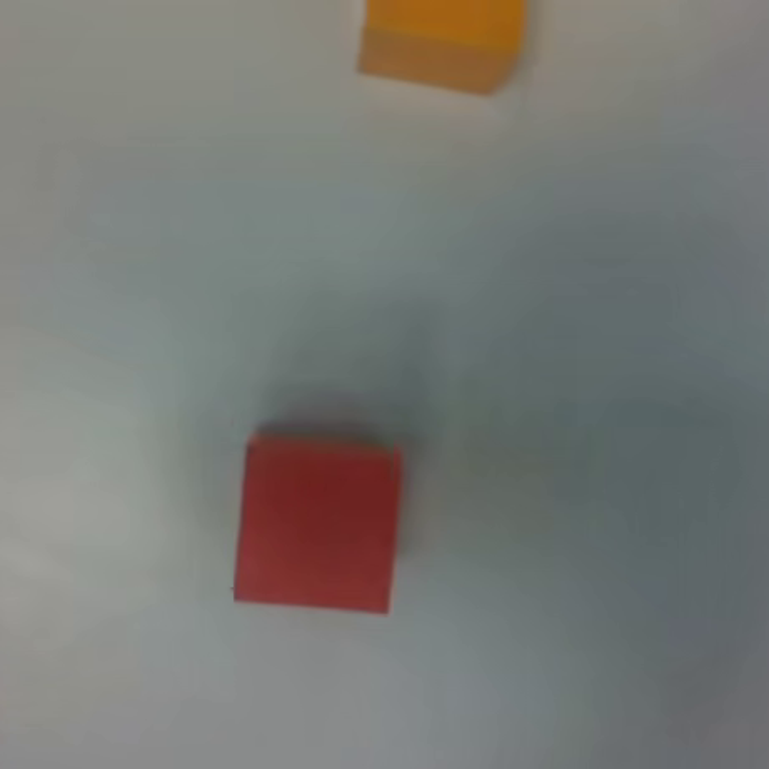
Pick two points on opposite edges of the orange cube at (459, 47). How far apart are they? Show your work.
Physical size ≈ 4.1 cm
Endpoints: (361, 47), (521, 47)
Apparent size = 521 - 361 = 160 px
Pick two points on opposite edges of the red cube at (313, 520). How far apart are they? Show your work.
Physical size ≈ 3.9 cm
Endpoints: (241, 513), (397, 529)
Apparent size = √((397 - 241)² + (529 - 513)²) = 157 px
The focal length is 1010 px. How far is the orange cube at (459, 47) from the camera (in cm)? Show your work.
Depth = focal length × physical size / apparent size = 1010 × 4.1 / 160 = 25.9 cm
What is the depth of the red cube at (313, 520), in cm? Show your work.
Depth = focal length × physical size / apparent size = 1010 × 3.9 / 157 = 25.1 cm
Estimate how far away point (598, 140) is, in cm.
29.5
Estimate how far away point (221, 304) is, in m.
0.288
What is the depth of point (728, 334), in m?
0.297
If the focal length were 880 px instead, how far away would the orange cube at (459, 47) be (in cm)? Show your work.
Depth = focal length × physical size / apparent size = 880 × 4.1 / 160 = 22.5 cm
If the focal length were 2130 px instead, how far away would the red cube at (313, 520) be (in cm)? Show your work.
Depth = focal length × physical size / apparent size = 2130 × 3.9 / 157 = 52.9 cm
